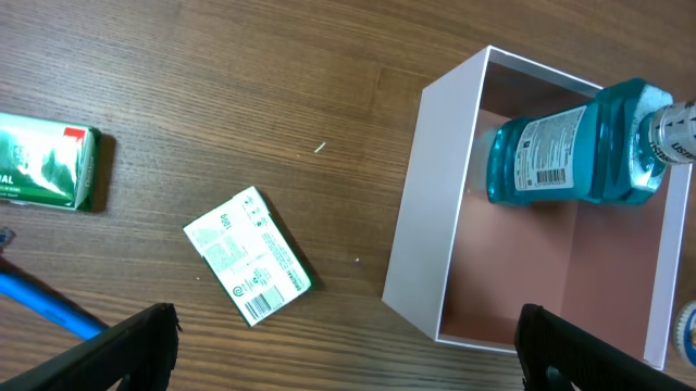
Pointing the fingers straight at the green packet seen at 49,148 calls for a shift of 18.8 cm left and 0.2 cm up.
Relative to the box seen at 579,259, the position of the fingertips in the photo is lower.
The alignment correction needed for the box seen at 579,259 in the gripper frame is 22.3 cm right and 13.2 cm down.
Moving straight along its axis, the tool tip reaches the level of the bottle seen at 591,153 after 14.2 cm.
